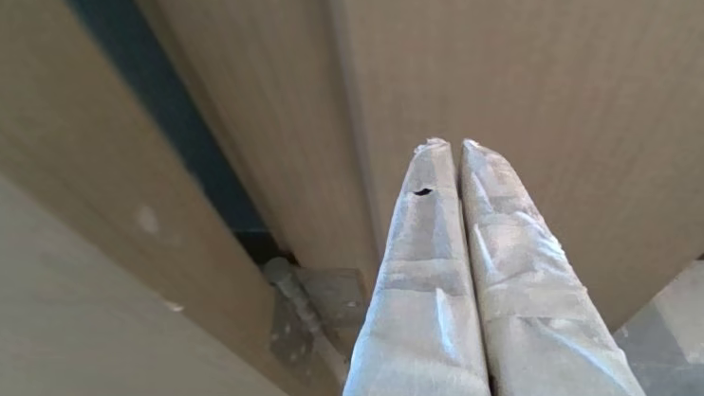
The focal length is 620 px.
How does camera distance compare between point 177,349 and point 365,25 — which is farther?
point 177,349

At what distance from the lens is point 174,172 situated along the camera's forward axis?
0.898ft

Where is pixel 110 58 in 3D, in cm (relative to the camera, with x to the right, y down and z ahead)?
(-8.3, -4.9, 22.1)

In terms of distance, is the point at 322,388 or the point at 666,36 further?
the point at 322,388

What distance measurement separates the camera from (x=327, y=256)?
1.354ft

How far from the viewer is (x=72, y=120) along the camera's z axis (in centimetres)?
20.4

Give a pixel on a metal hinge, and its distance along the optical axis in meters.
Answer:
(310,313), 0.500 meters

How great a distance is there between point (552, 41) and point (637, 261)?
0.213 metres

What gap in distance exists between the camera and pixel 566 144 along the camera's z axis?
244 mm

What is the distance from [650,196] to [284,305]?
0.273 meters

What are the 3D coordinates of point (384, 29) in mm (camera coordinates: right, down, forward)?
(11, -53, 193)

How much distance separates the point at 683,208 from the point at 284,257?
0.799ft

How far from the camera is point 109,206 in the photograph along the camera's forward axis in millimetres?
230

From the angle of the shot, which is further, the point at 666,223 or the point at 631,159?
the point at 666,223

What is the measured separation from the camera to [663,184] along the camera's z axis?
26.8 centimetres

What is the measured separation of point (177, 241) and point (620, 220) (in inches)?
8.50

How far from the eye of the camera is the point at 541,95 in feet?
0.708

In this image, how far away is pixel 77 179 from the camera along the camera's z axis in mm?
210
